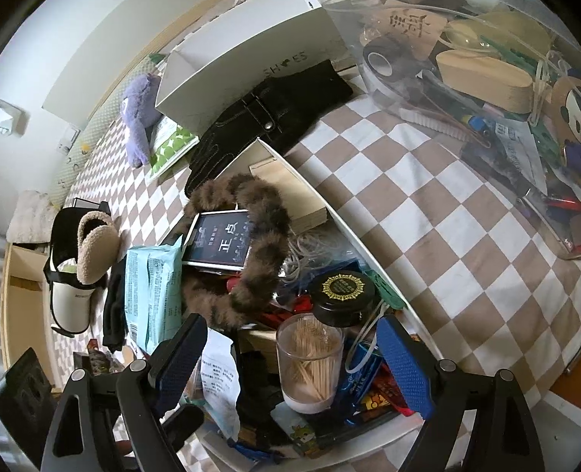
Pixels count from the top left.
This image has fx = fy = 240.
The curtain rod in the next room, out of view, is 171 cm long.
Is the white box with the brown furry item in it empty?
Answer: No, it's full of items.
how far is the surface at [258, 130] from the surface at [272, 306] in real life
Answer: Best guess: 21.7 cm.
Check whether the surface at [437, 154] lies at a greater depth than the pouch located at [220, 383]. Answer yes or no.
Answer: Yes
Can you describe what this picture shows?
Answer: Your black gripper fingers are above an open white box of mixed items on a checkered cloth, with a clear plastic bin, another white box and various loose things around it.
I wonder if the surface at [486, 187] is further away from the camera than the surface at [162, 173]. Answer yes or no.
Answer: No
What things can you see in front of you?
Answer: I can see an open white box, a brown furry loop, a clear cup holding thin sticks, a round black-lidded container, a light blue packet, a black cloth item, a purple plush item and a clear plastic bin.
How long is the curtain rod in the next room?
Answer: The curtain rod is 171 cm long.
